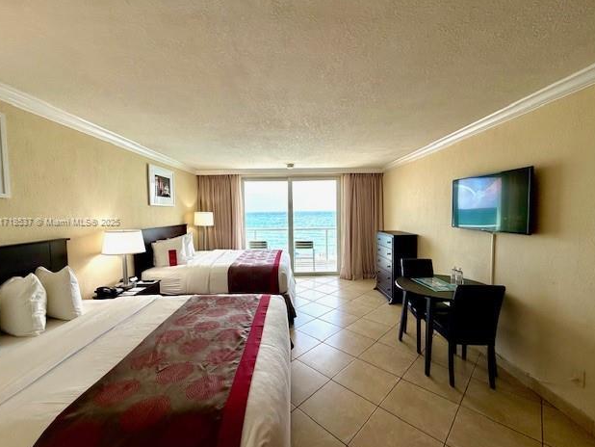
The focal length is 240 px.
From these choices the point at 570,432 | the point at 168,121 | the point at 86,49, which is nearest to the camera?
the point at 86,49

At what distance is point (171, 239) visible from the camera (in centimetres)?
364

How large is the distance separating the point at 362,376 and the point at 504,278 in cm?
161

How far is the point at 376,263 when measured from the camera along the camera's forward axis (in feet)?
14.9

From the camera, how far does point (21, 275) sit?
1731mm

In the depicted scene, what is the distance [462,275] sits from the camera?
2.64m

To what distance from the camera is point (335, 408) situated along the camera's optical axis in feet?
5.92

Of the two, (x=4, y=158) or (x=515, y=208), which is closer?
(x=4, y=158)

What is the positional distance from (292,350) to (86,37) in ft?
9.47

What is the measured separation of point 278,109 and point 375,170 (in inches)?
138

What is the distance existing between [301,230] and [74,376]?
4588mm

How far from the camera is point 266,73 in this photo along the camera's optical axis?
1.53m

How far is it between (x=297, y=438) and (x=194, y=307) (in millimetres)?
1194

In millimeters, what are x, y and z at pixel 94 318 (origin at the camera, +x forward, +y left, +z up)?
(1705, 1483, -692)

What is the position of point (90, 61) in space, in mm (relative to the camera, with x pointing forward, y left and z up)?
(1374, 1224, 962)

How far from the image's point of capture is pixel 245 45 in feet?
4.19

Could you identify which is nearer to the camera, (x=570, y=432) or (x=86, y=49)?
(x=86, y=49)

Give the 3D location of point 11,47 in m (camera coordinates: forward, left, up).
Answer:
(1.26, 1.56, 0.96)

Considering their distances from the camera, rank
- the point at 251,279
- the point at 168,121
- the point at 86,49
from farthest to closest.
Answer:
1. the point at 251,279
2. the point at 168,121
3. the point at 86,49

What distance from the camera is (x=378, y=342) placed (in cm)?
269

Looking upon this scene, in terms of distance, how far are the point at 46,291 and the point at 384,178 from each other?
522 centimetres

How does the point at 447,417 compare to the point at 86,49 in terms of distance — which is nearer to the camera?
the point at 86,49

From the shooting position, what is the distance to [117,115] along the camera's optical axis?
2.15 meters
